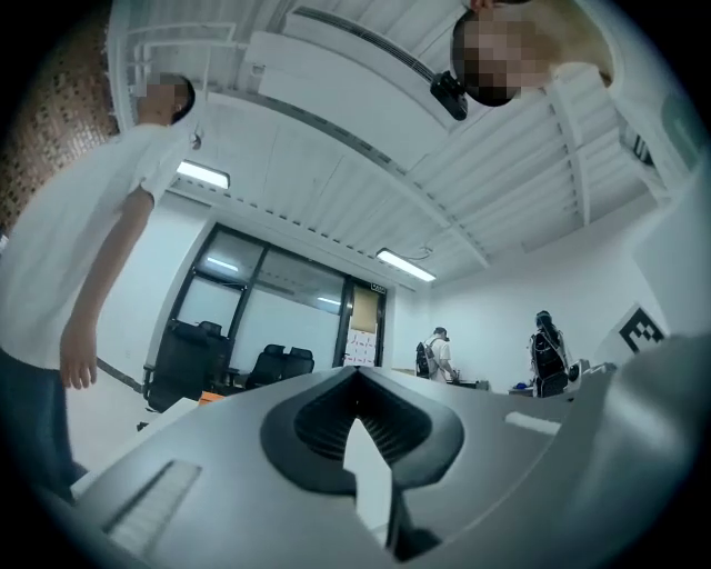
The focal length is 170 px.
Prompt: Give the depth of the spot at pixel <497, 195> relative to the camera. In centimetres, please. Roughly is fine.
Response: 153cm, roughly.

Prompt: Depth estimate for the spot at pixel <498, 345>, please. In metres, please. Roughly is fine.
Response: It's about 2.11m away.

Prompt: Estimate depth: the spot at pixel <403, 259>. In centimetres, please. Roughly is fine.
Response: The camera is 237cm from the spot at pixel <403, 259>.

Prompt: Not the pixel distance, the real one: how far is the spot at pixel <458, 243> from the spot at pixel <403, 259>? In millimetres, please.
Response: It's about 1044mm.

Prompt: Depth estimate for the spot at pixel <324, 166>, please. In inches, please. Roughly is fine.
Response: Estimated at 66in.

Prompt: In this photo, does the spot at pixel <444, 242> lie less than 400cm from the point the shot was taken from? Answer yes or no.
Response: Yes.

